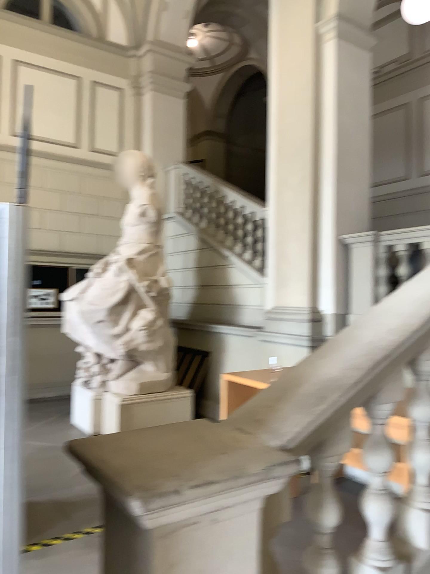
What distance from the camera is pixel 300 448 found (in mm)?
1359

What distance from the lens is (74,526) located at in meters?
3.42

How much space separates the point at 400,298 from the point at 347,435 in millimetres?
634

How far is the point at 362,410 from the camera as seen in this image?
1.56m

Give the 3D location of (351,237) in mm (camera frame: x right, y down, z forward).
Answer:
(1387, -434, 4820)

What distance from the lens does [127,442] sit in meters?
1.25

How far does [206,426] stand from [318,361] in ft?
1.49

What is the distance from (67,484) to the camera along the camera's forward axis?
3.98 meters

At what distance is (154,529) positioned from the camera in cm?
102

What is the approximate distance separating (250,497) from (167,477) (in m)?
0.24

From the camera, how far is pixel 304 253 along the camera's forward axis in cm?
497

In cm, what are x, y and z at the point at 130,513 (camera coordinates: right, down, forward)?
(-17, 47, 97)

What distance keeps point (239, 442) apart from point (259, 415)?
0.56 feet

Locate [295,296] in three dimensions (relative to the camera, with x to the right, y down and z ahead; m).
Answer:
(0.84, 0.16, 4.95)

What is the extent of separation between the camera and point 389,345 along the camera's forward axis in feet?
4.99

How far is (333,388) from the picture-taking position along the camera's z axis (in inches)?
55.7
